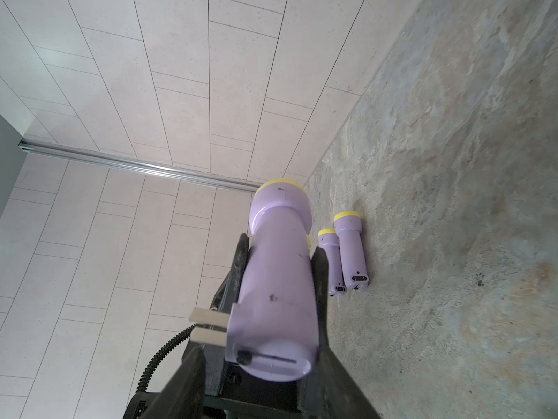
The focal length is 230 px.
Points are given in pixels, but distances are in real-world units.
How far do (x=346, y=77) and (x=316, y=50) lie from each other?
85 millimetres

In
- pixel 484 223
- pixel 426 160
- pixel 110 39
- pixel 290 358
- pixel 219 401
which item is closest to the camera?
pixel 290 358

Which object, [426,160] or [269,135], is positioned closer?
[426,160]

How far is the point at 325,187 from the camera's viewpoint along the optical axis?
63.8 cm

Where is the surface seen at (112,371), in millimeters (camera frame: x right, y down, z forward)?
(-450, 407, 570)

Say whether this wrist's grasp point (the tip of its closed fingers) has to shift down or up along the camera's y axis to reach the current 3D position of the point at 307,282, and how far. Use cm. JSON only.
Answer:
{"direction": "up", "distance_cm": 2.1}

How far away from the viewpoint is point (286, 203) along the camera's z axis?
0.574 feet

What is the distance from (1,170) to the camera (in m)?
0.629

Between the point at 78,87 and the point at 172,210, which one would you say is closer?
the point at 78,87

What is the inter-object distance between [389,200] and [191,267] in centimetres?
59.4

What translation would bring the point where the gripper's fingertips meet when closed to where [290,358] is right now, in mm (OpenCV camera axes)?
(13, 0, 0)

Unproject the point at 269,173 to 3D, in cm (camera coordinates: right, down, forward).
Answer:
(-3.7, -11.2, 80.0)

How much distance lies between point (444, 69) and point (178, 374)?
40.7cm

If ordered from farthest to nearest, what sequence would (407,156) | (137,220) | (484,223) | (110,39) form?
1. (137,220)
2. (110,39)
3. (407,156)
4. (484,223)

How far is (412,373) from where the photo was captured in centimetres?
28.5

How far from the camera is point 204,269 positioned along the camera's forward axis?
0.729 meters

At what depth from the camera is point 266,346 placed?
0.090 meters

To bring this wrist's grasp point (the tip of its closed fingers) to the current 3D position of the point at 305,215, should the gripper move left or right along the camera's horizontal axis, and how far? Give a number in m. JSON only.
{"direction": "right", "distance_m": 0.027}

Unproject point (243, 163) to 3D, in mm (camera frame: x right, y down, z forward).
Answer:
(-121, -137, 765)

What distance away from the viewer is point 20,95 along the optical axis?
0.563 metres

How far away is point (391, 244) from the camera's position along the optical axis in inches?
14.19

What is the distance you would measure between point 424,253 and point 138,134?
2.457 ft

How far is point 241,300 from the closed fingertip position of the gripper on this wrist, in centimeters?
2.3

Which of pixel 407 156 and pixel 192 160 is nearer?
pixel 407 156

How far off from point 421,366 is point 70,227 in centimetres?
91.6

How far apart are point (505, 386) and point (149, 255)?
77.8 cm

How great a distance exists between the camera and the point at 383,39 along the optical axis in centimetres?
45.0
